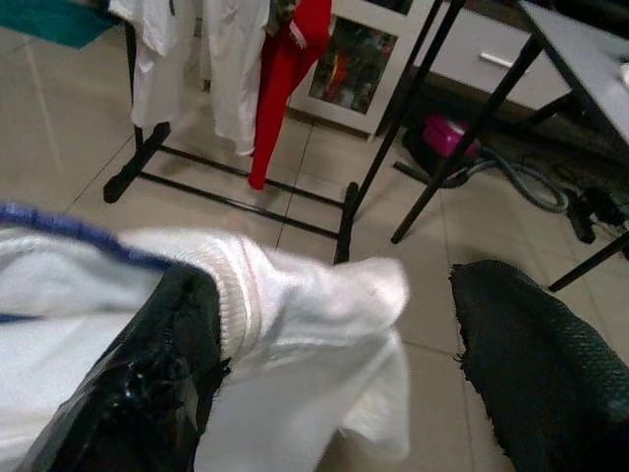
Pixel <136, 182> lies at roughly 109 cm from the camera.
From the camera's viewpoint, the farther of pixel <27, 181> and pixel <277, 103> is pixel <27, 181>.
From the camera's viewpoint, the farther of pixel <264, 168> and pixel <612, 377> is pixel <264, 168>.
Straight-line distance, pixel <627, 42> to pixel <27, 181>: 135 cm.
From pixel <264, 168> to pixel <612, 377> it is 95 cm.
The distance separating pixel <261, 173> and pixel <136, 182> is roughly 38 cm.
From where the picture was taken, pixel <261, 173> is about 98 cm away.
